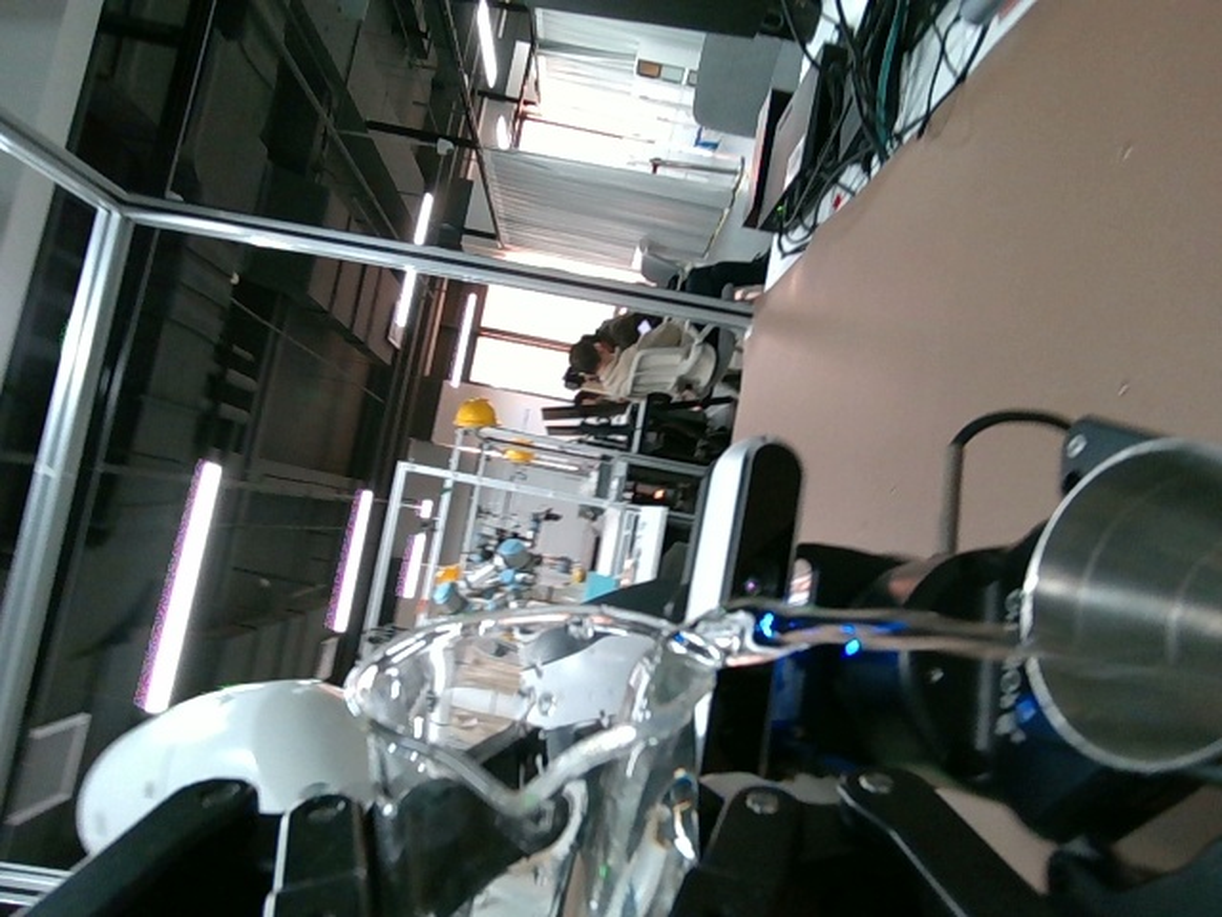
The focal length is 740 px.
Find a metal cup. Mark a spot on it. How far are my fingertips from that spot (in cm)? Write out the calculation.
Where the fingertips would meet: pixel (566, 730), depth ≈ 16.4 cm
Metal cup: pixel (1127, 612), depth ≈ 16.2 cm
Forward = object depth - fingertip depth = 16.2 - 16.4 = -0.2 cm
Right of the fingertips ≈ 12.4 cm
Down from the fingertips ≈ -2.6 cm
Distance = √(forward² + right² + down²) = √((-0.2)² + 12.4² + (-2.6)²) = 12.7 cm
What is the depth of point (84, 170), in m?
1.210
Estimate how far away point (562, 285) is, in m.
1.331
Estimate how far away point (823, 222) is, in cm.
99.1
